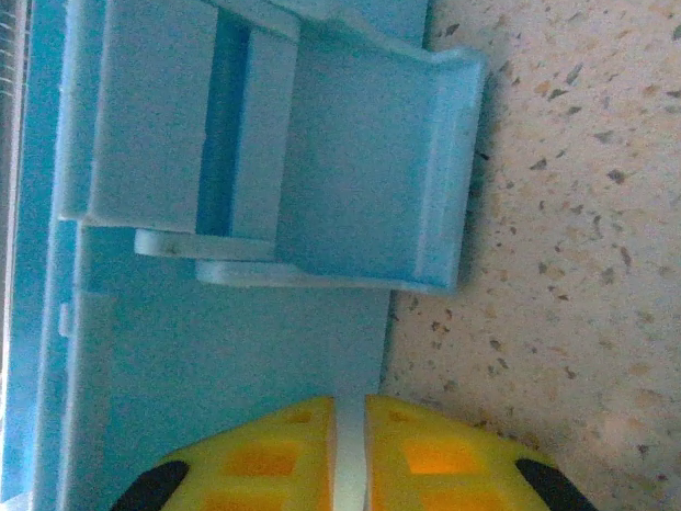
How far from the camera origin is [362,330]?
97 millimetres

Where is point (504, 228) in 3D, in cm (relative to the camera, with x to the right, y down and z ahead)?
(3.3, -0.5, 8.6)

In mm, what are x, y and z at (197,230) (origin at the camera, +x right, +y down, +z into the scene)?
(-21, -4, 65)

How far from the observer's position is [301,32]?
0.234 feet

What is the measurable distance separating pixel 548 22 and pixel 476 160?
0.03 meters

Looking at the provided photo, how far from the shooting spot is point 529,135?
8.3cm

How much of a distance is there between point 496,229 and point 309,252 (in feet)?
0.13

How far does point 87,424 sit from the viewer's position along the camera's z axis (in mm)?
61

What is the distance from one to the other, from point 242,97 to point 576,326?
0.07 metres

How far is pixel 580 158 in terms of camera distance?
7.5cm

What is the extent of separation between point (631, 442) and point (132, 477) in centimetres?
7.9

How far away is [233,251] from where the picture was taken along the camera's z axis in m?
0.07

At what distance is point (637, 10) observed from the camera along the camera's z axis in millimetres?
69

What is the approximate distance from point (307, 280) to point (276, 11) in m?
0.04

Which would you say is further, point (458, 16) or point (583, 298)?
point (458, 16)

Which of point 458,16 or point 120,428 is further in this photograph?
point 458,16

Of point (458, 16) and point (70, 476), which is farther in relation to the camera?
point (458, 16)

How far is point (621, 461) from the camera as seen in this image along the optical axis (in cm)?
6.7

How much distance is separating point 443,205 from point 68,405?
0.07 m

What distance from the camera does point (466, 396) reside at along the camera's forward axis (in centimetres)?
9.0

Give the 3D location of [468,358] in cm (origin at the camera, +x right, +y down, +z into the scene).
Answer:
(2.7, 2.2, 9.0)
